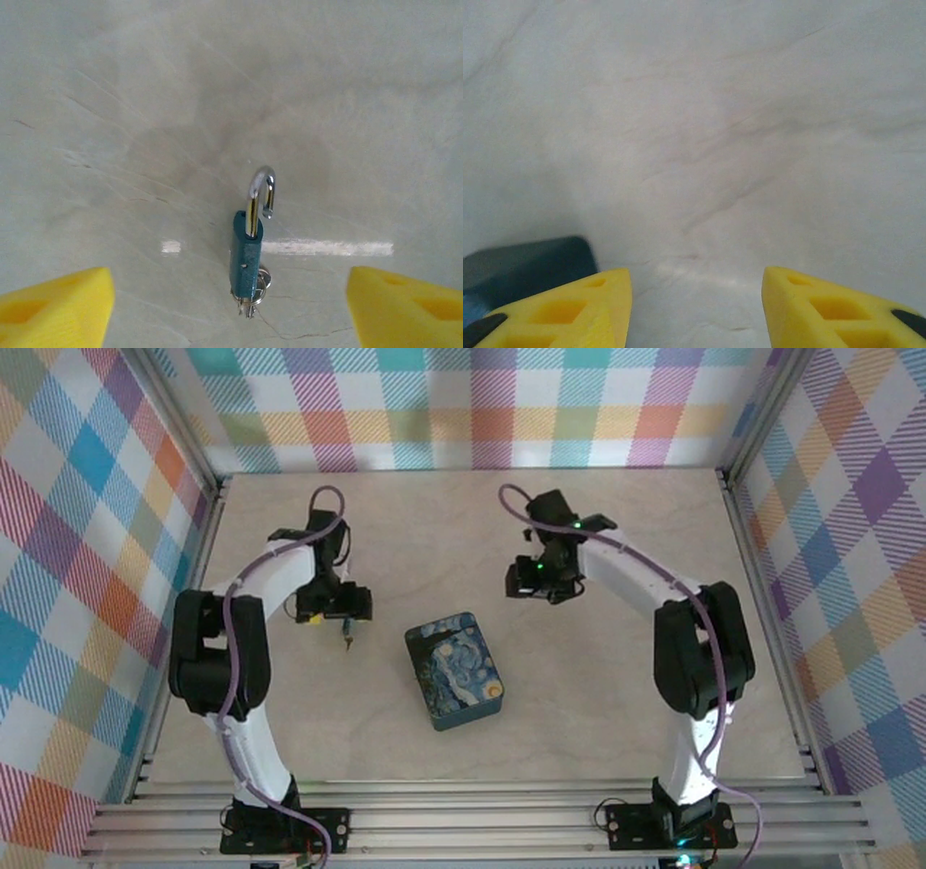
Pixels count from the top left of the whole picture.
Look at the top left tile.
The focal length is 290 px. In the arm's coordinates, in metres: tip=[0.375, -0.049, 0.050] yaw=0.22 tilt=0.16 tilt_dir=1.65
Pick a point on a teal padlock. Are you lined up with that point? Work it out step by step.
Teal padlock: at (246, 257)
Spot straight below the gripper: (228, 256)
Gap right in the picture ≈ 0.007 m
Gap up in the picture ≈ 0.004 m
Picture right, in the arm's axes = (cos(yaw), sin(yaw)) = (cos(0.22), sin(0.22)) = (0.976, 0.218)
Picture up, in the arm's axes = (-sin(yaw), cos(yaw)) = (-0.218, 0.976)
Move = gap right × picture right + gap up × picture up = 0.007 × (0.976, 0.218) + 0.004 × (-0.218, 0.976) = (0.006, 0.005) m
Goal = tip + move = (0.375, -0.049) + (0.006, 0.005) = (0.381, -0.044) m
Distance to move = √(0.006² + 0.005²) = 0.008 m
Lined up (within 0.02 m)? 0.008 < 0.02, so yes
